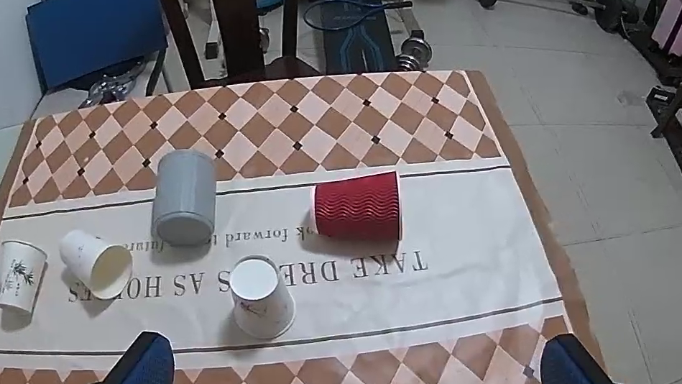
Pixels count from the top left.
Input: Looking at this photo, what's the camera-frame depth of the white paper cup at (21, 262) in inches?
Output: 18.1
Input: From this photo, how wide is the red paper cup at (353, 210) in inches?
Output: 4.1
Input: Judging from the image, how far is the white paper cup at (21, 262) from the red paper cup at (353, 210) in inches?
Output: 17.6
